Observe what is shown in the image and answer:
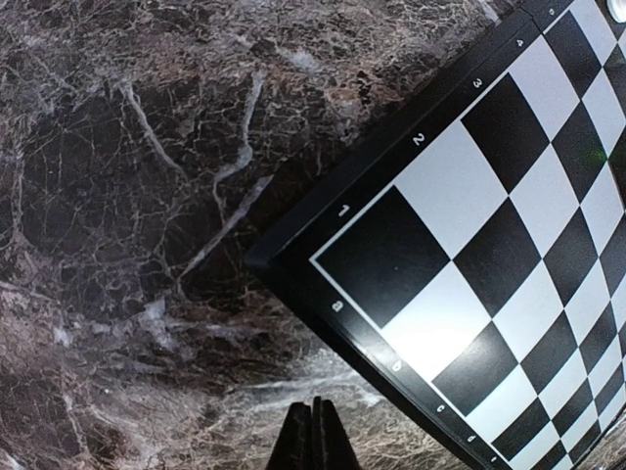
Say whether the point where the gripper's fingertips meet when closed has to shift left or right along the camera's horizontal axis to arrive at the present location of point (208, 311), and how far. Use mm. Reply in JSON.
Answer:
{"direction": "left", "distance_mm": 35}

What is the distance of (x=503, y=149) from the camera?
0.10 meters

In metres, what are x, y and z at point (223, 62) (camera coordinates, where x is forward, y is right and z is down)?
(0.097, -0.026, -0.056)

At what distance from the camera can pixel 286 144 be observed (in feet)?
0.34

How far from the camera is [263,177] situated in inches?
4.12

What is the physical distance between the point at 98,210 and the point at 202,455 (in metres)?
0.11

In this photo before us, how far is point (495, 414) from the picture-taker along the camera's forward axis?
116mm

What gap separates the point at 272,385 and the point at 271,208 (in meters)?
0.07

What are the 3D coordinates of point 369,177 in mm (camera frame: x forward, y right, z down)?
(94, 18, -17)

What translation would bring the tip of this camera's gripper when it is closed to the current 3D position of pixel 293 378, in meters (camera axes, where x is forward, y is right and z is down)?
(0.025, -0.006, -0.001)

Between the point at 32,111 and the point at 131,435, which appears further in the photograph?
the point at 131,435

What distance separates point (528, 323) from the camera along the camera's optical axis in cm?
11.0

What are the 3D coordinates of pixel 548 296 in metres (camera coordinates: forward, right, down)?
(0.110, 0.099, 0.024)

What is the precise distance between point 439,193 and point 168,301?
95mm

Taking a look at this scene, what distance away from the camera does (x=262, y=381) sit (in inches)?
4.56

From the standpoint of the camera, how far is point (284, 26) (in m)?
0.10

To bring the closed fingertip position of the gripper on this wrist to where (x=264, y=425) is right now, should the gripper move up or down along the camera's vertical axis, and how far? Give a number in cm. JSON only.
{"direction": "down", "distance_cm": 2.1}

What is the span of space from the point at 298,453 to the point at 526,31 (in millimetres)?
157

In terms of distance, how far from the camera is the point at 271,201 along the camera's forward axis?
10.6 cm

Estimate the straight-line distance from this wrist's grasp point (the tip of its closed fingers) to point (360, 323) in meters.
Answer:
0.03

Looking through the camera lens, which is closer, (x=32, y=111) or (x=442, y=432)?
(x=32, y=111)

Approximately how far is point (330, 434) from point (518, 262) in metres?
0.09

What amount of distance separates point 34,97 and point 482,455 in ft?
0.80

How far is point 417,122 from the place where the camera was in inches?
3.67
